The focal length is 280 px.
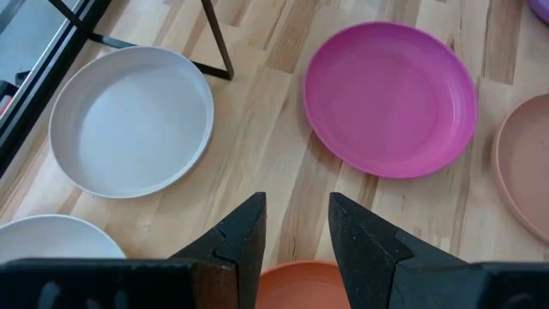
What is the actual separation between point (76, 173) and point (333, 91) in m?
0.313

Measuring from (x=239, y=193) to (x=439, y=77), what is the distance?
279 mm

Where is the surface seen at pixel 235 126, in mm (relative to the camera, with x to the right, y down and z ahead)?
(-49, -36, 332)

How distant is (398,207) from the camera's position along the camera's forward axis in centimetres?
30.5

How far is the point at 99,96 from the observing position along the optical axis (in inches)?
13.50

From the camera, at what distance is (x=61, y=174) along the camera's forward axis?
31.7 cm

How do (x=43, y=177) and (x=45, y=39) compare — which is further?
(x=45, y=39)

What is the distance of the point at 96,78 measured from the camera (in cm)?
33.9

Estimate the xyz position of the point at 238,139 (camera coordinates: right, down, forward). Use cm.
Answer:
(-4.5, -2.1, 32.8)

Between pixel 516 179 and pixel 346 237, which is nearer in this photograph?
pixel 346 237

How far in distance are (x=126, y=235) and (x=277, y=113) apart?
217 mm

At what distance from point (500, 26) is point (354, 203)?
0.435 m

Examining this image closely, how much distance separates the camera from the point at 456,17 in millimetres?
374

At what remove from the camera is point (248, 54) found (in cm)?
36.0

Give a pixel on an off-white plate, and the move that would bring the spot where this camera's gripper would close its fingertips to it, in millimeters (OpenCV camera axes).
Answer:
(129, 121), offset (-187, -62, 224)

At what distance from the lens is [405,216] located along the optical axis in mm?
301

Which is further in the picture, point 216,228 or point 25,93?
point 25,93

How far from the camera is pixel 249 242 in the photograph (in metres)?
0.068

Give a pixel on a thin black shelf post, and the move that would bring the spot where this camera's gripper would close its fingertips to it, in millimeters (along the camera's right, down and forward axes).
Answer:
(220, 43), offset (-67, -134, 171)
